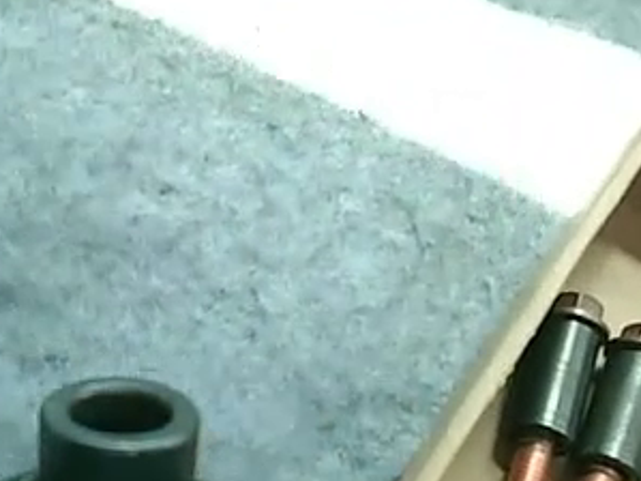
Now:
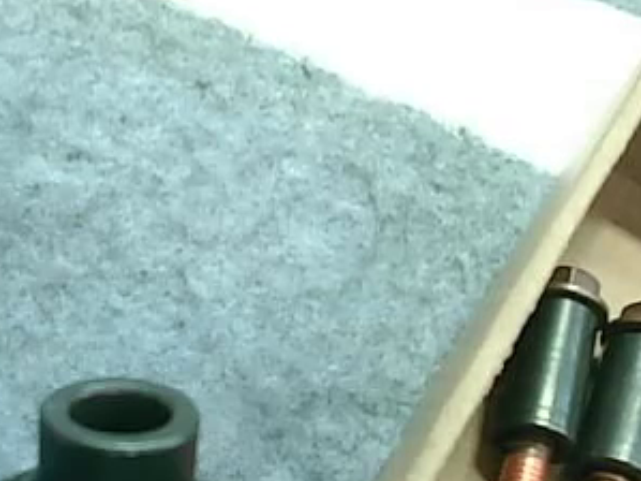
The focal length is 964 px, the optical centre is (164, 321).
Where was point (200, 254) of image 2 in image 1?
[269, 275]
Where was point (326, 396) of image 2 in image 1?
[370, 396]
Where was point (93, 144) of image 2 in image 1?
[181, 180]
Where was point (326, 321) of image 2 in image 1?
[372, 333]
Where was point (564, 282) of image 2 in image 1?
[571, 306]
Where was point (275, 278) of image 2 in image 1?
[330, 296]
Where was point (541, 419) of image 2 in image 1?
[546, 421]
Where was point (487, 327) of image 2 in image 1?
[500, 343]
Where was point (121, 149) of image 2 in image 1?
[204, 184]
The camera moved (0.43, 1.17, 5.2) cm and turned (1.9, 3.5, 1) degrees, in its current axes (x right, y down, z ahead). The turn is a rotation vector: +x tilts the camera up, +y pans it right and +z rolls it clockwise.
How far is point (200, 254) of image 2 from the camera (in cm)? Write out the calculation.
In image 1: (269, 275)
Lens distortion: small
With the camera's turn undone = (269, 275) rotated by (-1.9, -3.5, -1) degrees = (209, 306)
Disparity in y = 306 - 254 = 52 px
Pixels from centre = 306 - 321 = -15 px
Depth = (focal length * move down - pixels from centre * move ahead) / disparity = (964 * 1.17 - (-15) * 5.2) / 52 = (1127.88 - (-78)) / 52 = 1205.88 / 52 = 23.2 cm
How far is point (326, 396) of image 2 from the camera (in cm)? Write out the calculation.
In image 1: (370, 396)
Lens distortion: small
With the camera's turn undone = (370, 396) rotated by (-1.9, -3.5, -1) degrees = (311, 424)
Disparity in y = 424 - 396 = 28 px
Pixels from centre = 424 - 321 = 103 px
Depth = (focal length * move down - pixels from centre * move ahead) / disparity = (964 * 1.17 - 103 * 5.2) / 28 = (1127.88 - 535.6) / 28 = 592.28 / 28 = 21.2 cm
